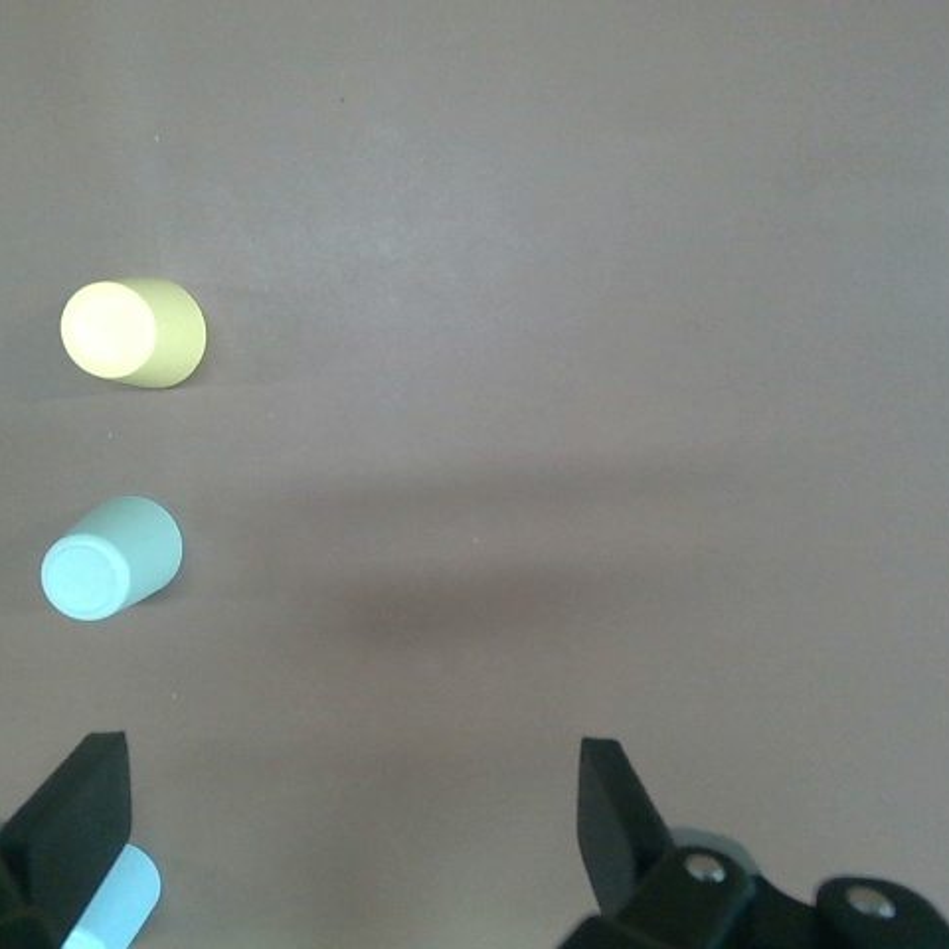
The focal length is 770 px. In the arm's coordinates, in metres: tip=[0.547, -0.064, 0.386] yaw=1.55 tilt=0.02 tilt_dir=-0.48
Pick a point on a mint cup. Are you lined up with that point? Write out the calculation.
Mint cup: pixel (109, 560)
Spot straight below the gripper: (396, 489)
Gap right in the image ≈ -0.174 m
Gap up in the image ≈ -0.028 m
Image right, in the arm's axes = (cos(yaw), sin(yaw)) = (cos(1.55), sin(1.55)) = (0.021, 1.000)
Image up, in the arm's axes = (-sin(yaw), cos(yaw)) = (-1.000, 0.021)
Move = gap right × image right + gap up × image up = -0.174 × (0.021, 1.000) + (-0.028) × (-1.000, 0.021) = (0.024, -0.175) m
New position = tip + move = (0.547, -0.064) + (0.024, -0.175) = (0.571, -0.239) m
Distance to move = √(0.024² + (-0.175)²) = 0.177 m
Lined up (within 0.02 m)? 0.177 ≥ 0.02, so no
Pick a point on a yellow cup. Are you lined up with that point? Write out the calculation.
Yellow cup: pixel (135, 335)
Spot straight below the gripper: (396, 489)
Gap right in the image ≈ -0.149 m
Gap up in the image ≈ 0.107 m
Image right, in the arm's axes = (cos(yaw), sin(yaw)) = (cos(1.55), sin(1.55)) = (0.021, 1.000)
Image up, in the arm's axes = (-sin(yaw), cos(yaw)) = (-1.000, 0.021)
Move = gap right × image right + gap up × image up = -0.149 × (0.021, 1.000) + 0.107 × (-1.000, 0.021) = (-0.110, -0.147) m
New position = tip + move = (0.547, -0.064) + (-0.110, -0.147) = (0.437, -0.211) m
Distance to move = √((-0.110)² + (-0.147)²) = 0.184 m
Lined up (within 0.02 m)? 0.184 ≥ 0.02, so no
